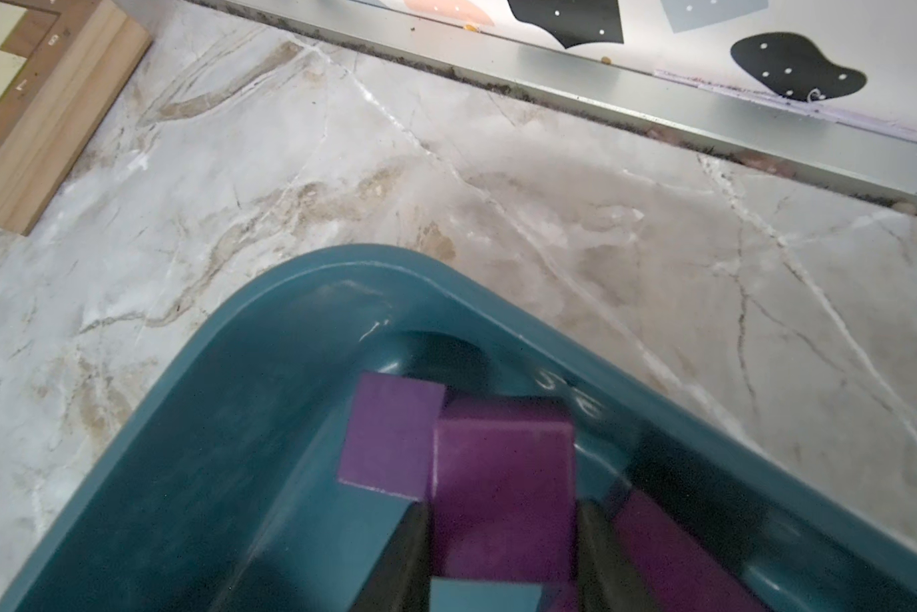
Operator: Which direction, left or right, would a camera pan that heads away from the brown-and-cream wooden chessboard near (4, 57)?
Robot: right
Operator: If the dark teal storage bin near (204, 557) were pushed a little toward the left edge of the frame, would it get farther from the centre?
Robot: yes
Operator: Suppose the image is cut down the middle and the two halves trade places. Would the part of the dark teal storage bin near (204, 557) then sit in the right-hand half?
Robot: yes
